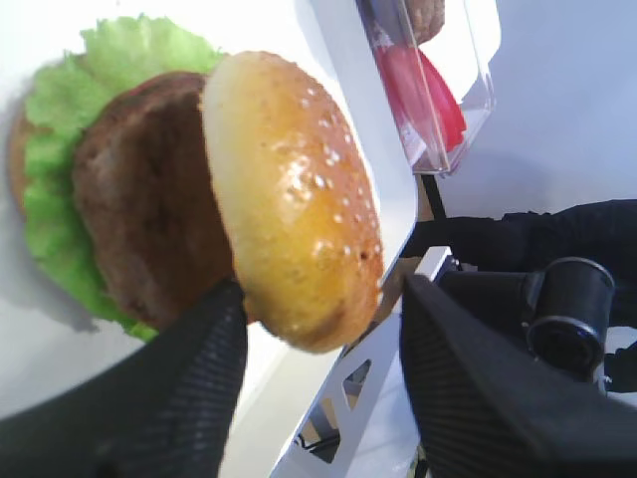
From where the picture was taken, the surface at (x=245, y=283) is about 11.4 cm away.
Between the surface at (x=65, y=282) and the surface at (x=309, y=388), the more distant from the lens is the surface at (x=309, y=388).
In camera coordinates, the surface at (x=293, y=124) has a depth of 11.6 cm.
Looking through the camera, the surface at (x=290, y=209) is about 11.0 cm away.
